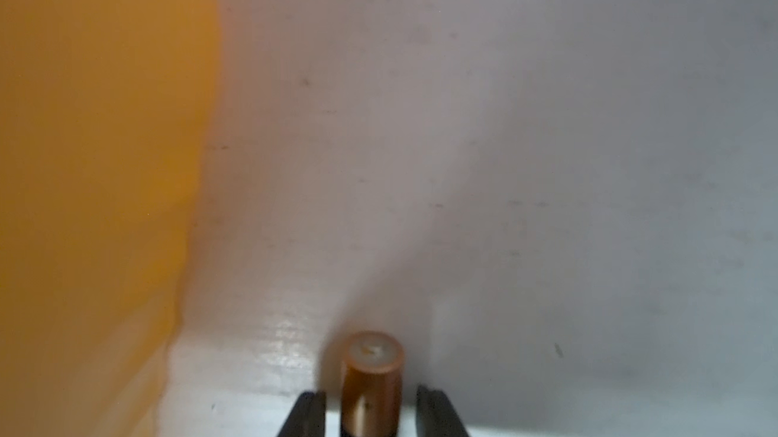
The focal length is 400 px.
| range to the battery at [369, 423] | 84 mm |
